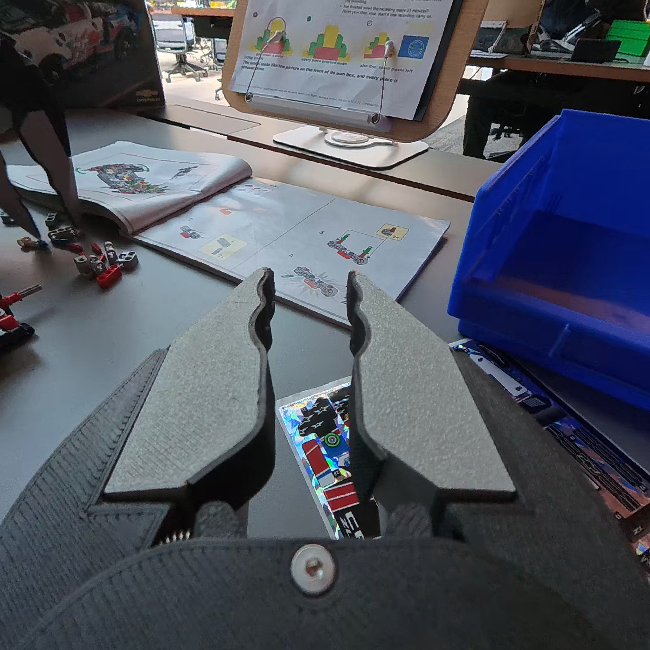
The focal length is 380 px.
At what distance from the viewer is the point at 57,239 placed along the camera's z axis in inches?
13.15

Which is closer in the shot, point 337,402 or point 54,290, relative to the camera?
point 337,402

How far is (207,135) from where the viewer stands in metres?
0.618

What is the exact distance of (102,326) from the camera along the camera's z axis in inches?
10.23

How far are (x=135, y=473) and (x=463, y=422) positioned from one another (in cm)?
6.2

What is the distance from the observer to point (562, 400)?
231mm

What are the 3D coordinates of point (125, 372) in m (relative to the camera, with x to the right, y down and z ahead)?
(-0.124, 0.029, 0.230)

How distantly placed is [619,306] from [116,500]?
360 mm

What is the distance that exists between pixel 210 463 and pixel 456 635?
0.043 m

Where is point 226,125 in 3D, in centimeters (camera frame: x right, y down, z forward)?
(-18.5, -37.3, 68.1)

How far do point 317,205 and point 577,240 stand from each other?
26.7 cm

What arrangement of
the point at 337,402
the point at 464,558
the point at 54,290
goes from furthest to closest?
the point at 54,290 > the point at 337,402 > the point at 464,558

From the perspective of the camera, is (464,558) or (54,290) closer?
(464,558)

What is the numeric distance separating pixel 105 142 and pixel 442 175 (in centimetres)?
52.1

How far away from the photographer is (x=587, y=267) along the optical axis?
344 mm

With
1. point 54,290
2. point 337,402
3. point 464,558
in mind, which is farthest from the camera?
point 54,290

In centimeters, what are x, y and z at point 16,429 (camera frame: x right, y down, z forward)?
(-16.6, 5.6, 19.8)

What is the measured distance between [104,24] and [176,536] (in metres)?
0.941

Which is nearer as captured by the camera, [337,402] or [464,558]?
[464,558]

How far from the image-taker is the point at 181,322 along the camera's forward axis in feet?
0.877

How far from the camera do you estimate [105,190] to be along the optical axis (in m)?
0.393

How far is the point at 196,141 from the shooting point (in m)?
0.596

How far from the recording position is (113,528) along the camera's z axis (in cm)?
5.8
